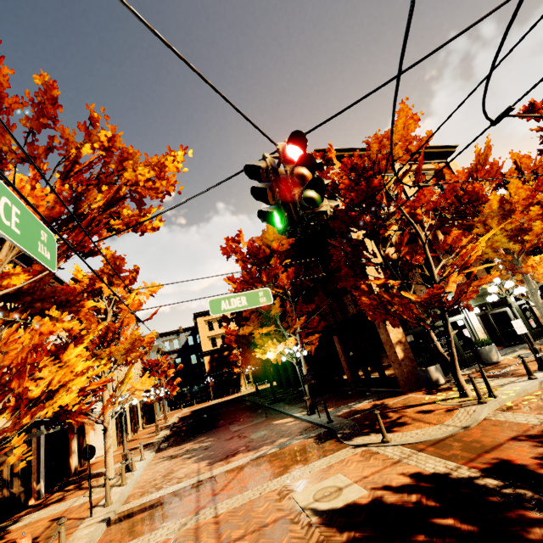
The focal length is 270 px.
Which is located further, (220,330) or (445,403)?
(220,330)

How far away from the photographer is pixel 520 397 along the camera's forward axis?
8.56 metres

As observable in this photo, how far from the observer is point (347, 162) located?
38.7ft

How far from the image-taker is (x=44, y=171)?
245 inches

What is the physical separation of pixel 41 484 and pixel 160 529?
35.6ft

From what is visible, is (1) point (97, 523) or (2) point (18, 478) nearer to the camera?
(1) point (97, 523)

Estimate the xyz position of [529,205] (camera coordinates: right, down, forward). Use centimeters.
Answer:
(1158, -296, 1221)

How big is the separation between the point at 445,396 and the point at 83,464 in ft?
72.5

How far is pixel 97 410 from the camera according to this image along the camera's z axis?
21469 mm

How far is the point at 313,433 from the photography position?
1107 centimetres

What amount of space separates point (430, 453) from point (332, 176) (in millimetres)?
9893

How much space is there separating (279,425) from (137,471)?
22.7ft

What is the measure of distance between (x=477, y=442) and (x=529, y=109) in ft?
87.3

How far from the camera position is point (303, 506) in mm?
5918

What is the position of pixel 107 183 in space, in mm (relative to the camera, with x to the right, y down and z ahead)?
(-4663, -2494, 7711)

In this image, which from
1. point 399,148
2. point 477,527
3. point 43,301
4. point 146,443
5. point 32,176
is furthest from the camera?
point 146,443

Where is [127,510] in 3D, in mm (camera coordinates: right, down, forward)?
(-4548, 7553, 8586)

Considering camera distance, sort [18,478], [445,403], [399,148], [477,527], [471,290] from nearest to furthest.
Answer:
1. [477,527]
2. [471,290]
3. [445,403]
4. [399,148]
5. [18,478]

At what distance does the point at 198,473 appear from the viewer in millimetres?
10156

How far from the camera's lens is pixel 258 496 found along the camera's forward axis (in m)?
7.01

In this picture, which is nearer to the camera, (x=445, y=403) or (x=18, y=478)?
(x=445, y=403)

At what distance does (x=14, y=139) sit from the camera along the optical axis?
2.58 metres

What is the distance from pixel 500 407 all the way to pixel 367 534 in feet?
21.3
